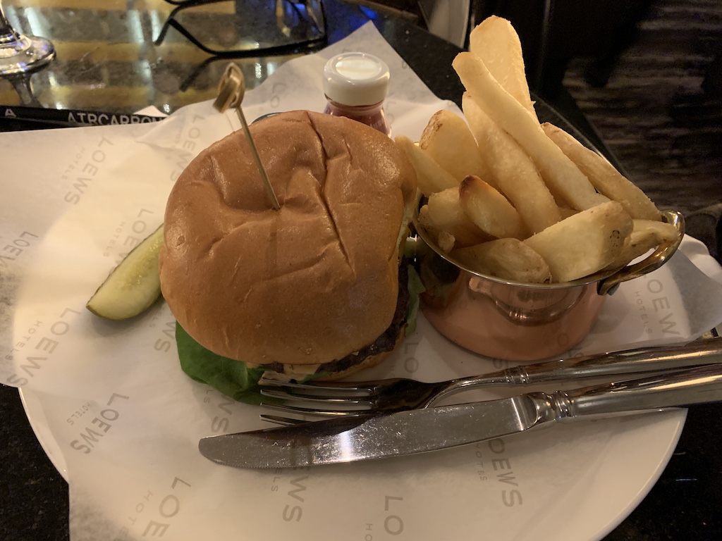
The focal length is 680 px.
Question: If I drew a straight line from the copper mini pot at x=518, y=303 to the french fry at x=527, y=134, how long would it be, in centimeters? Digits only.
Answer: 6.6

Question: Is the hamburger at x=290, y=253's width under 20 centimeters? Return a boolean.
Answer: True

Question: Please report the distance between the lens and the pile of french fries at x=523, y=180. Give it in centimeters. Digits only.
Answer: 25.0

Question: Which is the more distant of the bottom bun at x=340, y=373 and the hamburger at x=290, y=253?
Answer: bottom bun

